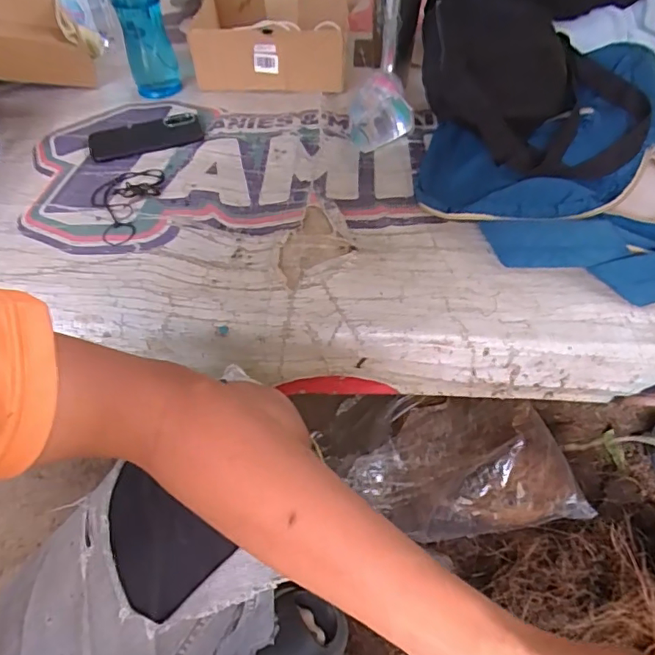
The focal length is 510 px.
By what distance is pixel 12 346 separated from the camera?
237 millimetres

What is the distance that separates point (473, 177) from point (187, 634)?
23.38 inches

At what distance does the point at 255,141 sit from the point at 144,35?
29.9cm

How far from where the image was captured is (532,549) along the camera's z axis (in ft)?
2.273

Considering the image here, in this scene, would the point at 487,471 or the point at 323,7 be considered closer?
the point at 487,471

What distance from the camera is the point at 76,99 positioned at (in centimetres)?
82.6

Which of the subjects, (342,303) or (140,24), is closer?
(342,303)

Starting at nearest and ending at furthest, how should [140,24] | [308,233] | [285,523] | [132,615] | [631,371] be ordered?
[285,523]
[132,615]
[631,371]
[308,233]
[140,24]

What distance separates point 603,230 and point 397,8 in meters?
0.489

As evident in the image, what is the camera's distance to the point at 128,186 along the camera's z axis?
684 mm

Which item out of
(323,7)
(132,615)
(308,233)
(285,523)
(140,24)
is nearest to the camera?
(285,523)

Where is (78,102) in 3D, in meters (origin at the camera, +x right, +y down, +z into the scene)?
(-0.404, -0.367, 0.822)

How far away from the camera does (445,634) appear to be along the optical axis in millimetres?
270

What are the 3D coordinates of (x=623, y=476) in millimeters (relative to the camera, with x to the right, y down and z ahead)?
(466, 235, 825)

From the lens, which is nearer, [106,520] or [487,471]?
[106,520]

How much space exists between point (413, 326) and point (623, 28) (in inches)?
28.37

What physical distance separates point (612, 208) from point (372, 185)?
0.304 metres

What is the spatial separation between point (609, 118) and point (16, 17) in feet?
3.235

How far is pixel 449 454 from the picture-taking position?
635 mm

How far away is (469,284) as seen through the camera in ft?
1.968

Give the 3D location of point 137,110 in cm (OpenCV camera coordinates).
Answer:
(-30.3, -34.7, 80.8)

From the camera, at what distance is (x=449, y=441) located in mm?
635

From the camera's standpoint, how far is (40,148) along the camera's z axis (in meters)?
0.750
